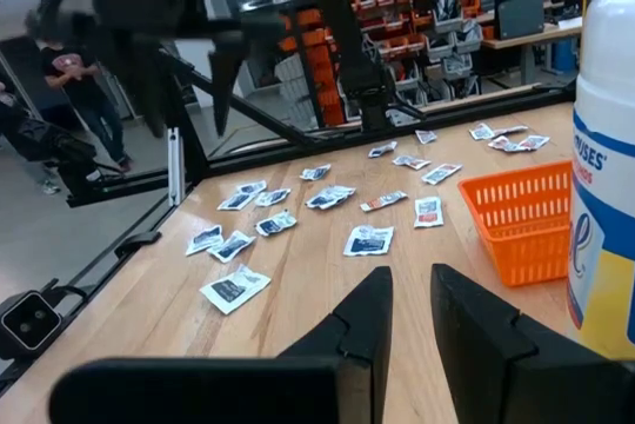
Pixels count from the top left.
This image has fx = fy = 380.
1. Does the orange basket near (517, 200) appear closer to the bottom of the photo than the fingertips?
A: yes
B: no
B
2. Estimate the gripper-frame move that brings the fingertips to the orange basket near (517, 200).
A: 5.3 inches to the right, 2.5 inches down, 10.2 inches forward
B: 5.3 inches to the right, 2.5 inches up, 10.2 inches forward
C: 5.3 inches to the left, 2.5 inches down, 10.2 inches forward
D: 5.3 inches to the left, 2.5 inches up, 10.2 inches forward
A
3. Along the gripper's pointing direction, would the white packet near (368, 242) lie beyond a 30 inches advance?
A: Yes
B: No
B
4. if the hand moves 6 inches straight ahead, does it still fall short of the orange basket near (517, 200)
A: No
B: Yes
B
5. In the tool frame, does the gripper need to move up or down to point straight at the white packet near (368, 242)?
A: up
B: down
B
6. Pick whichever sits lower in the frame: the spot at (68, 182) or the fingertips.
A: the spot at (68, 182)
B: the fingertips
B
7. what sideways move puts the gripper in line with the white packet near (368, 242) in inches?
0.5 inches to the left.
